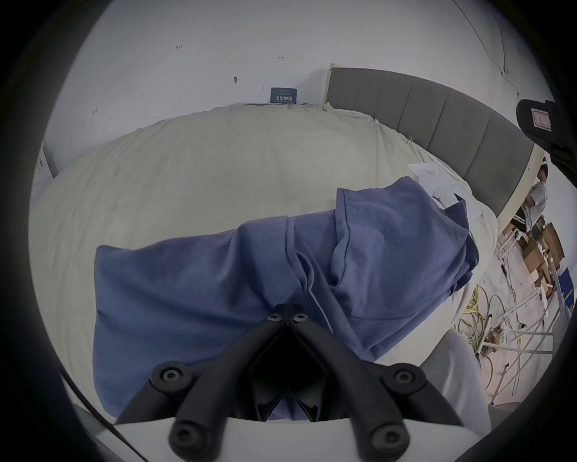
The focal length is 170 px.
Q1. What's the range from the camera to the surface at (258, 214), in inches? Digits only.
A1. 7.7

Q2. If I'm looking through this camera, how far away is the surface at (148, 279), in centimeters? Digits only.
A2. 11.5

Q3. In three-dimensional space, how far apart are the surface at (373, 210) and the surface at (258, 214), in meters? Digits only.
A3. 0.127

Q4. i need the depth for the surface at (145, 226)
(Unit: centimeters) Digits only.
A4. 16.7

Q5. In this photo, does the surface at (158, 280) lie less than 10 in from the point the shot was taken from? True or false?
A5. True

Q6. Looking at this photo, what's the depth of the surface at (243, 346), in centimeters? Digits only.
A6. 6.2

